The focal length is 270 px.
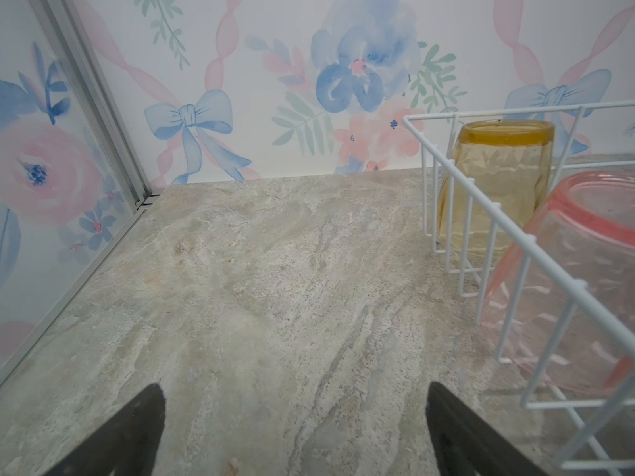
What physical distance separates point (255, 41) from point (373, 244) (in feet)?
1.018

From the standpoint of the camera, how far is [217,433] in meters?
0.163

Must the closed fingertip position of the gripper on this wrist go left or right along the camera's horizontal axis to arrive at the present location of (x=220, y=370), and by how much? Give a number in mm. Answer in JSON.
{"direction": "left", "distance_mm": 65}

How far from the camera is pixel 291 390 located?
18.4cm

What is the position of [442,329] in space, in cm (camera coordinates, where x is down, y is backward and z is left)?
(6.9, -22.0, -9.8)

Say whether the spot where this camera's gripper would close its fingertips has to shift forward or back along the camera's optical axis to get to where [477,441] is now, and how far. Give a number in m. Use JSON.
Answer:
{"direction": "back", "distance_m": 0.022}

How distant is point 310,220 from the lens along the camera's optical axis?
1.133 ft

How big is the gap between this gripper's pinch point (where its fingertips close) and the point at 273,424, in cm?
9.9

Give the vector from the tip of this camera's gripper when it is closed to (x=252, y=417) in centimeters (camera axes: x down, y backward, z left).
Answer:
(5.8, -7.9, 3.4)

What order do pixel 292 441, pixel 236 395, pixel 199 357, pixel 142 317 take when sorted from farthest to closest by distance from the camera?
1. pixel 142 317
2. pixel 199 357
3. pixel 236 395
4. pixel 292 441

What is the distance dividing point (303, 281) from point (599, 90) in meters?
0.529

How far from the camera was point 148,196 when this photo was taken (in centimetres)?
46.2

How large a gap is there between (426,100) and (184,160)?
40.5 cm

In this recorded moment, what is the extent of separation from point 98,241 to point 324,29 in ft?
1.435

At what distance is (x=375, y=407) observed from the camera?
0.579 feet

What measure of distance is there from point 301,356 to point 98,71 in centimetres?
46.7

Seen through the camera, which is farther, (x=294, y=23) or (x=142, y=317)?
(x=294, y=23)

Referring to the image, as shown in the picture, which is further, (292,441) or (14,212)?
(14,212)

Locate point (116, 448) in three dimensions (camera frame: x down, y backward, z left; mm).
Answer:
(51, -63, 52)

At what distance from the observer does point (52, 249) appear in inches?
12.14

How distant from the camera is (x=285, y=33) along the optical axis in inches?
14.54

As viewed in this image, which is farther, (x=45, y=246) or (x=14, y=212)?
(x=45, y=246)

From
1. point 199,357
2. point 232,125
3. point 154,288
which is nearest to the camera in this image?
point 199,357

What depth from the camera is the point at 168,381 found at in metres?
0.189

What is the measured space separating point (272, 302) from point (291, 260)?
57 mm

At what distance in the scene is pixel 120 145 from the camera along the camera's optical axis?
0.408m

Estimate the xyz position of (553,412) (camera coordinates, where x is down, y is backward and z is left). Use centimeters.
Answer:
(10.0, -17.5, -14.4)
